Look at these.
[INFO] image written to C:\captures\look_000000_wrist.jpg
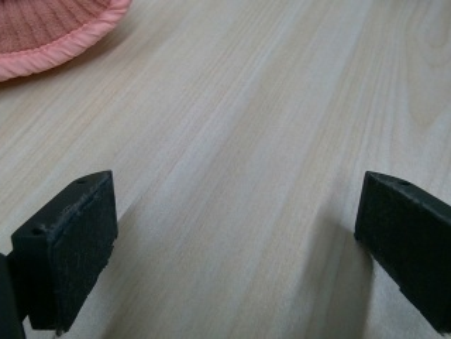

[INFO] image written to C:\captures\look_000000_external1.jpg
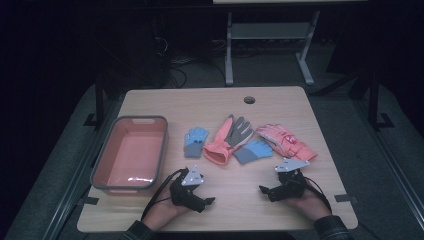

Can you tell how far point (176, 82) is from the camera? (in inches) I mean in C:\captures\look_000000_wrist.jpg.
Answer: 5.3 inches.
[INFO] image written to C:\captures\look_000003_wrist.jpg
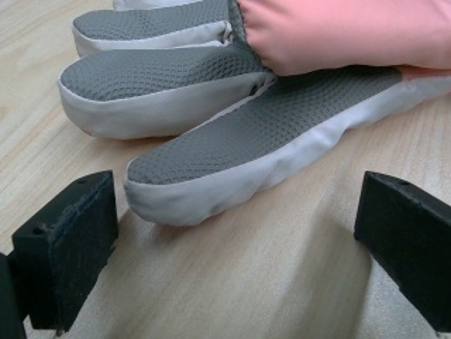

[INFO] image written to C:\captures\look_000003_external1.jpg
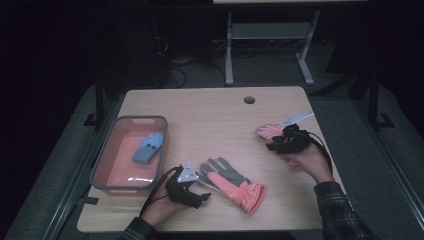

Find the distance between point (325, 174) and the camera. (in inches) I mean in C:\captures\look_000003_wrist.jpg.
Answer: 4.6 inches.
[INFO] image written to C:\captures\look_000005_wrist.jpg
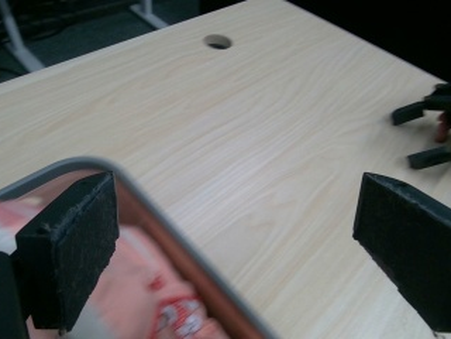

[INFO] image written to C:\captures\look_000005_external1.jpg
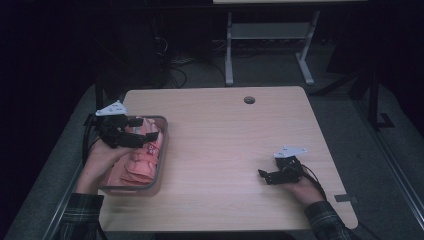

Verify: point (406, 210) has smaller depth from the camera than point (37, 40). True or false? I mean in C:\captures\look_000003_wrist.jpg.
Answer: True.
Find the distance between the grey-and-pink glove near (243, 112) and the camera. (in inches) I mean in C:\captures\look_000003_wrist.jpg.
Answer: 4.0 inches.
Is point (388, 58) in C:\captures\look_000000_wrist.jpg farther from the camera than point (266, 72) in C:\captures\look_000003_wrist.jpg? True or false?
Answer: True.
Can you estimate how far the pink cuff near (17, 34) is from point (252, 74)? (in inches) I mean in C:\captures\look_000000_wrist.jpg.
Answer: 3.8 inches.
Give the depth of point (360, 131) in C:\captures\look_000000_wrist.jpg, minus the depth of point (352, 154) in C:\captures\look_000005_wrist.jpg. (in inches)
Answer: -10.8 inches.
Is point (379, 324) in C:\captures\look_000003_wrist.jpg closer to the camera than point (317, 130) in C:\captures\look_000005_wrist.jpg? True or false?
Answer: True.
